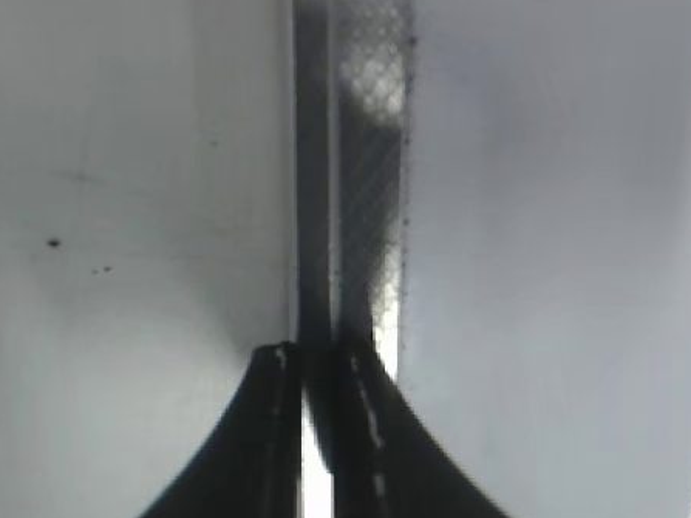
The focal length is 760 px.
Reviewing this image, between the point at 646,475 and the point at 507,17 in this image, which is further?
the point at 646,475

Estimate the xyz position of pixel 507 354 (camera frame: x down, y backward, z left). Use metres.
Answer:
(0.015, -0.122, -0.025)

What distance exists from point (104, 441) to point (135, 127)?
51mm

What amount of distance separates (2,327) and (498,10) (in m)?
0.083

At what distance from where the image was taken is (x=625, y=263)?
11.8 cm

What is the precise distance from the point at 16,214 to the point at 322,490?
0.211 ft

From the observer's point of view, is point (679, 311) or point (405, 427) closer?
point (405, 427)

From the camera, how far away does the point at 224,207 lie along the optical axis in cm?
10.7

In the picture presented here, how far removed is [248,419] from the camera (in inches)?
3.70

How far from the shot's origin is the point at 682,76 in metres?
0.108

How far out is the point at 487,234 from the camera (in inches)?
4.46

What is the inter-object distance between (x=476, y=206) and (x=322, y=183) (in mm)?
23

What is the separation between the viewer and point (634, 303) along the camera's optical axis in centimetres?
12.1

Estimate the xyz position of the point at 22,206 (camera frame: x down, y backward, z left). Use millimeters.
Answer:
(-7, -103, 45)

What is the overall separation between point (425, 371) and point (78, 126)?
0.064 meters

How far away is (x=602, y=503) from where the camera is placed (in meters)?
0.136

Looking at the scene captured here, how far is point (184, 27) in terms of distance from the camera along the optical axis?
3.78 inches

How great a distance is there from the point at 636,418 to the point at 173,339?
0.075m

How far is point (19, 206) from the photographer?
0.103 m

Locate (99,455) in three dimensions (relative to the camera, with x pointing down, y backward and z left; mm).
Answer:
(31, -121, 39)
